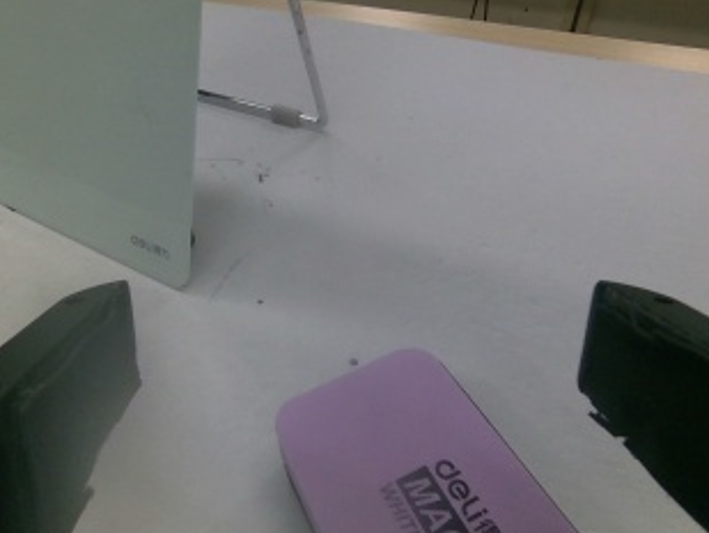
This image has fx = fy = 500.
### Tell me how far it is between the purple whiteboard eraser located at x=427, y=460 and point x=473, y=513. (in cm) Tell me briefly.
Around 1.5 centimetres.

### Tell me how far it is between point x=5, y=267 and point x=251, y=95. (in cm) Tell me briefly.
Around 19.2 centimetres.

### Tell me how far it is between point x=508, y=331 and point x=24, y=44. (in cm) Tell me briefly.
Around 23.0 centimetres.

